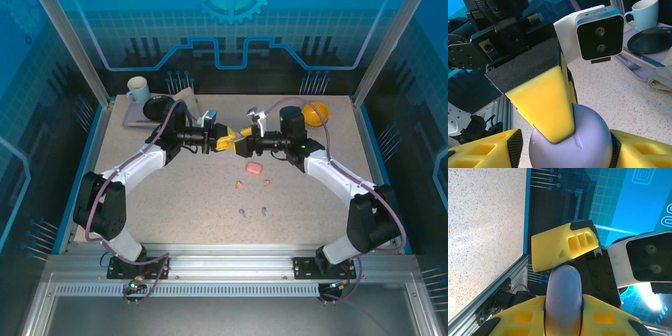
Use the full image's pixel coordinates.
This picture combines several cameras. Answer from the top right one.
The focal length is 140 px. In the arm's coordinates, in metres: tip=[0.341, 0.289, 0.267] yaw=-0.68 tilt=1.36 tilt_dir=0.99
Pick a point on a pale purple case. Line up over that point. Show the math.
Pale purple case: pixel (588, 140)
Going straight down, the gripper lands at: (562, 136)
Offset right in the picture ≈ 0.020 m
Offset up in the picture ≈ -0.012 m
Picture right, in the arm's axes = (cos(yaw), sin(yaw)) = (cos(-0.68), sin(-0.68)) = (0.778, -0.629)
Picture up, in the arm's axes = (-sin(yaw), cos(yaw)) = (0.629, 0.778)
Move = offset right · picture right + offset up · picture up = 0.020 · (0.778, -0.629) + (-0.012) · (0.629, 0.778) = (0.008, -0.022) m
Target = tip + move = (0.341, 0.289) + (0.008, -0.022) = (0.349, 0.267) m
Distance to move = √(0.008² + (-0.022)²) = 0.023 m
Lined up already (within 0.02 m)? 0.023 ≥ 0.02, so no
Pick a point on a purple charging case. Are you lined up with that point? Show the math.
Purple charging case: pixel (571, 140)
Going straight down, the gripper lands at: (562, 136)
Offset right in the picture ≈ 0.012 m
Offset up in the picture ≈ -0.011 m
Picture right, in the arm's axes = (cos(yaw), sin(yaw)) = (cos(-0.68), sin(-0.68)) = (0.778, -0.629)
Picture up, in the arm's axes = (-sin(yaw), cos(yaw)) = (0.629, 0.778)
Move = offset right · picture right + offset up · picture up = 0.012 · (0.778, -0.629) + (-0.011) · (0.629, 0.778) = (0.002, -0.016) m
Target = tip + move = (0.341, 0.289) + (0.002, -0.016) = (0.343, 0.273) m
Distance to move = √(0.002² + (-0.016)²) = 0.016 m
Lined up (within 0.02 m)? 0.016 < 0.02, so yes
